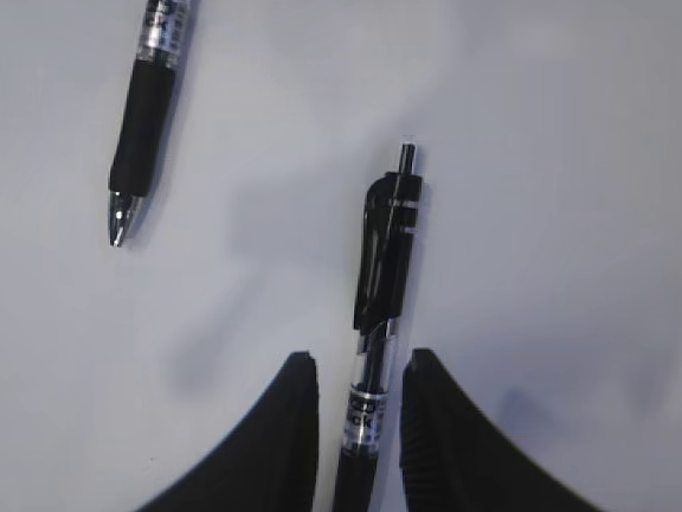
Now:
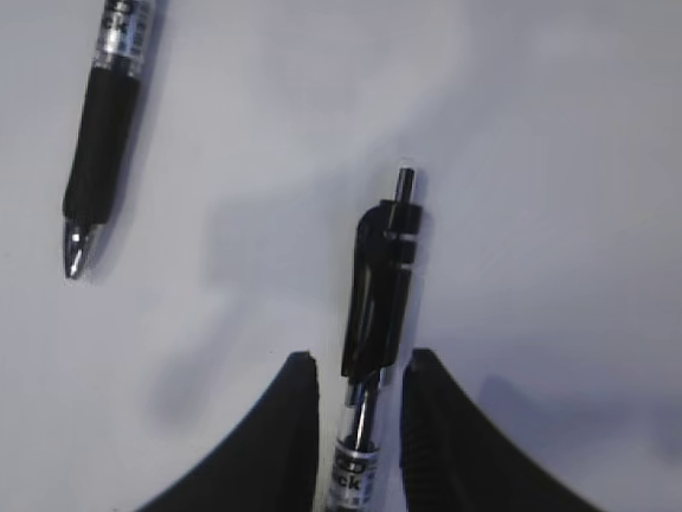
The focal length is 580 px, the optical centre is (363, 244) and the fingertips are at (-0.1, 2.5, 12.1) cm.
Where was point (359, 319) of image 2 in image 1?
[368, 278]
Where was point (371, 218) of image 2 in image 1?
[377, 188]
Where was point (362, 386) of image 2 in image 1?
[372, 335]
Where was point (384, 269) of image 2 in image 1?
[389, 233]
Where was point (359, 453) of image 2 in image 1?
[370, 394]
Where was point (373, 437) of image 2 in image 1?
[382, 382]
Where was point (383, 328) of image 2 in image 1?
[389, 285]
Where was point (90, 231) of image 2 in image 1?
[132, 204]
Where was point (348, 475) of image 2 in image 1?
[361, 415]
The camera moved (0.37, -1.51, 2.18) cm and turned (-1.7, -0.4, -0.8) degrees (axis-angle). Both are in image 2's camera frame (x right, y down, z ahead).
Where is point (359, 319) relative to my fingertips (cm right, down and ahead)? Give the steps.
Same point in image 1: (368, 278)
Lens distortion: small
With the camera's turn undone = (368, 278) rotated by (1.7, 0.4, 0.8) degrees = (372, 261)
Parallax in y = 261 − 319 = -58 px
Pixels from centre = 261 − 244 = 17 px
Depth = (focal length × move down − pixels from centre × move ahead) / parallax = (580 × (-1.51) − 17 × 2.18) / (-58) = (-875.8 − 37.06) / (-58) = -912.86 / (-58) = 15.7 cm
Right of the camera = (x − centre x) × depth / focal length = (359 − 363) × 15.7 / 580 = -0.1 cm
Down from the camera = (y − centre y) × depth / focal length = (319 − 244) × 15.7 / 580 = 2.0 cm
From the fingertips = (right, down, depth) − fingertips = (-0.1, 2.0, 15.7) − (-0.1, 2.5, 12.1) = (0.0, -0.5, 3.6) cm
Would the fingertips close on that exact spot? no
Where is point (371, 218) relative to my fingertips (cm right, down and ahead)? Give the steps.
Same point in image 1: (377, 188)
Lens distortion: small
With the camera's turn undone = (377, 188) rotated by (1.7, 0.4, 0.8) degrees = (382, 171)
Parallax in y = 171 − 218 = -47 px
Pixels from centre = 171 − 244 = -73 px
Depth = (focal length × move down − pixels from centre × move ahead) / parallax = (580 × (-1.51) − (-73) × 2.18) / (-47) = (-875.8 − (-159.14)) / (-47) = -716.66 / (-47) = 15.2 cm
Right of the camera = (x − centre x) × depth / focal length = (371 − 363) × 15.2 / 580 = 0.2 cm
Down from the camera = (y − centre y) × depth / focal length = (218 − 244) × 15.2 / 580 = -0.7 cm
From the fingertips = (right, down, depth) − fingertips = (0.2, -0.7, 15.2) − (-0.1, 2.5, 12.1) = (0.3, -3.2, 3.1) cm
Would the fingertips close on that exact spot? no
